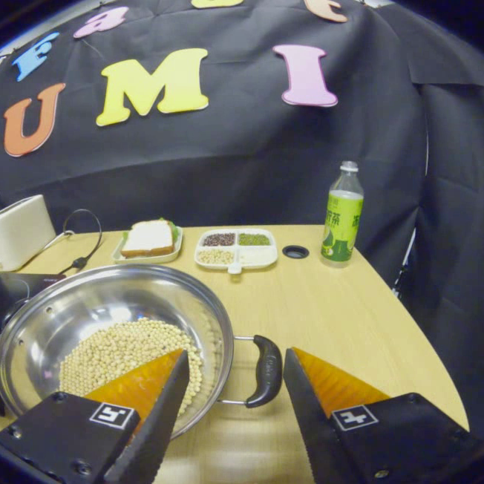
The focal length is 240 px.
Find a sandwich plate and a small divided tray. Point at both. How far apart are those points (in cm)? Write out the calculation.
Sandwich plate: at (117, 256), depth ≈ 45.9 cm
Small divided tray: at (249, 256), depth ≈ 44.2 cm
Offset across the image ≈ 27.5 cm
Depth offset = 45.9 - 44.2 = 1.7 cm
Distance = √(offset across the image² + depth offset²) = √(27.5² + 1.7²) = 27.6 cm
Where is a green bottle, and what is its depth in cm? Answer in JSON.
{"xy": [344, 197], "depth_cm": 34.8}
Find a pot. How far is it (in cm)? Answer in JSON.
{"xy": [117, 293], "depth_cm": 28.9}
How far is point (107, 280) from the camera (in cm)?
28.4
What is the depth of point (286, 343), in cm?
27.0
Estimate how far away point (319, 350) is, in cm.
25.4
